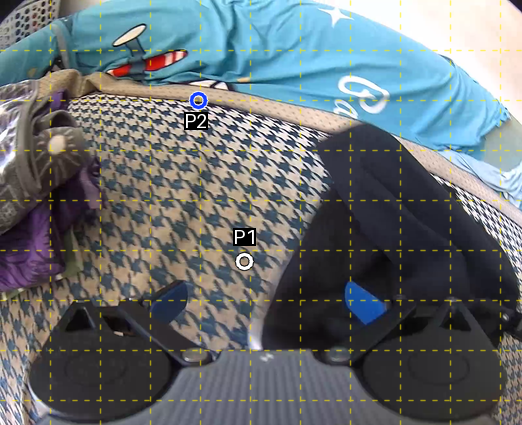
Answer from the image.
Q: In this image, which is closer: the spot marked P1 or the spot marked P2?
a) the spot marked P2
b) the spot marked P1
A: b
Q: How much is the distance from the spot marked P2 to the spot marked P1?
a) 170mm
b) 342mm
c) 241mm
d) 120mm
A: c
